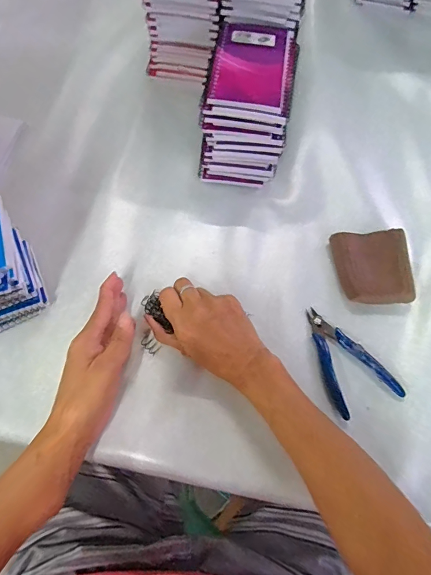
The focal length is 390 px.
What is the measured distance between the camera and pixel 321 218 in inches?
19.23

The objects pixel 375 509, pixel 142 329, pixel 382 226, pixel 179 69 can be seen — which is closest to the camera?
pixel 375 509

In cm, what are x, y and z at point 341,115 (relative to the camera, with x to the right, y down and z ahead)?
(18.3, -24.9, 56.3)

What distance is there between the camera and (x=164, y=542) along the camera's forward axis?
46.9cm

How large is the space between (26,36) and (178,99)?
28.8 cm

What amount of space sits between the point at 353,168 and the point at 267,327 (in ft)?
0.85

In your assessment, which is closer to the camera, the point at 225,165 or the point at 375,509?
the point at 375,509

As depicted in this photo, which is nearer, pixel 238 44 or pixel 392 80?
pixel 238 44

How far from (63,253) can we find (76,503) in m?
0.33

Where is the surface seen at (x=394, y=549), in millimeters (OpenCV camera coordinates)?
(127, 186, 275)

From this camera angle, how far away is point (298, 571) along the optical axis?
0.44m

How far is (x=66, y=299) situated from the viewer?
0.43 meters

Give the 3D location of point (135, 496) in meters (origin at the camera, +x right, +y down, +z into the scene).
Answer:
(-0.111, 0.291, 0.538)

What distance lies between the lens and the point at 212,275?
1.466ft

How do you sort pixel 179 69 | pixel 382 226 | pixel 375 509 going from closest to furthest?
pixel 375 509 < pixel 382 226 < pixel 179 69

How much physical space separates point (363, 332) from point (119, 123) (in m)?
0.42

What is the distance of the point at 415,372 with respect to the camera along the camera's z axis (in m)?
0.41

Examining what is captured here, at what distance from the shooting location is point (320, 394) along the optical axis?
39.7 centimetres

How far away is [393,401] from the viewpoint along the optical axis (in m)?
0.40

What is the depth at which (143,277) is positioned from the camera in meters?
0.44

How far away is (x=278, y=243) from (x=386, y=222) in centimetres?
14.1

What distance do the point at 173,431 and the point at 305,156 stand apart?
38.9 cm

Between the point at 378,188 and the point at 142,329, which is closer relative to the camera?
the point at 142,329
